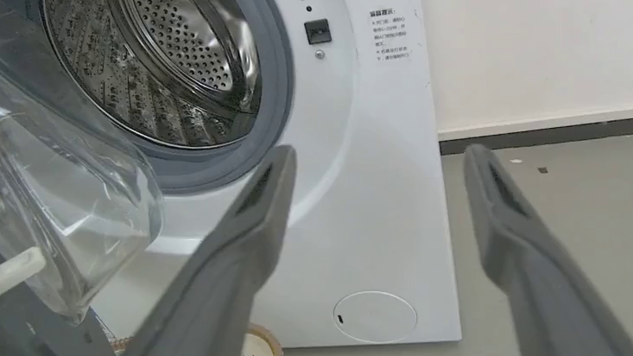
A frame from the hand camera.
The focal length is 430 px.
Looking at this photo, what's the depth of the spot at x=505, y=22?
approximately 76.2 centimetres

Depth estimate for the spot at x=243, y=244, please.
approximately 8.3 centimetres

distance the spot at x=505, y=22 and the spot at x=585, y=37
approximately 16.4 centimetres

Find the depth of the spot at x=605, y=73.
approximately 77.5 centimetres

